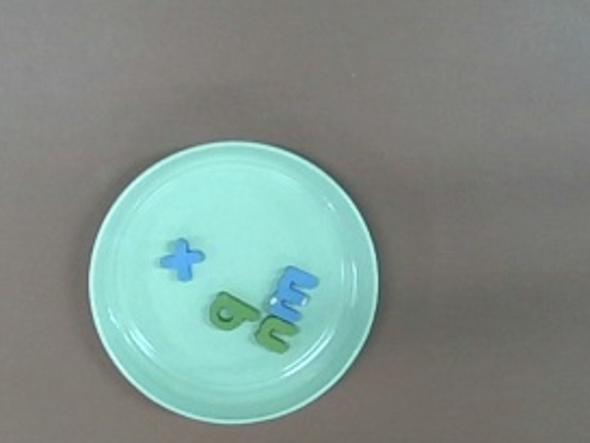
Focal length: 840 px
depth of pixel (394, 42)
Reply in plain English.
Approximately 59.3 cm.
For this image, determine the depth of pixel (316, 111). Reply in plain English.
That's 59.4 cm.
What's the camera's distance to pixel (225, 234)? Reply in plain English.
It's 59.4 cm away.
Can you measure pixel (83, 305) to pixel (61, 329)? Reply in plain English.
I get 2.4 cm.
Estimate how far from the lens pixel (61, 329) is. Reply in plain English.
Roughly 59.5 cm from the viewpoint.
